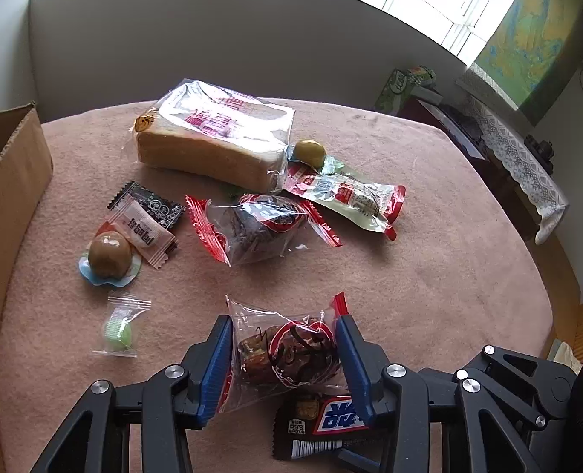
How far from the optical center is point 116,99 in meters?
0.509

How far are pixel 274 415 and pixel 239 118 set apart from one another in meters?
0.191

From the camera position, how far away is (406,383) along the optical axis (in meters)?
0.067

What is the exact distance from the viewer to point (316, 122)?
279 millimetres

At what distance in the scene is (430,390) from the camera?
65mm

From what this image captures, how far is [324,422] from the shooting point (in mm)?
99

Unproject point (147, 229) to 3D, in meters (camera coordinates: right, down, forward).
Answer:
(-0.084, -0.005, 0.137)

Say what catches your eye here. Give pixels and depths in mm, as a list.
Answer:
- bagged bread loaf [214,136]: 157 mm
- green sweet [119,333]: 97 mm
- pink tablecloth [418,277]: 188 mm

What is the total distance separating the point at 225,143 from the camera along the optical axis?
0.520 feet

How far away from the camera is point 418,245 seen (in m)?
0.212

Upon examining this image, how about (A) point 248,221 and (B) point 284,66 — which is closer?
(A) point 248,221

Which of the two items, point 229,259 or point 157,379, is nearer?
point 157,379

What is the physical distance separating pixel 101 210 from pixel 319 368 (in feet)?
0.541

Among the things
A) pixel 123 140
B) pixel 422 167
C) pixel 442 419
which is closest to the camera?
pixel 442 419

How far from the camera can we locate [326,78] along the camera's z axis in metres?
0.725

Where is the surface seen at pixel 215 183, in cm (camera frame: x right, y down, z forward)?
(-5.5, -3.9, 18.2)

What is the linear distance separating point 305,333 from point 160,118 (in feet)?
0.536

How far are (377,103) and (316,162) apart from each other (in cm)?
84.5
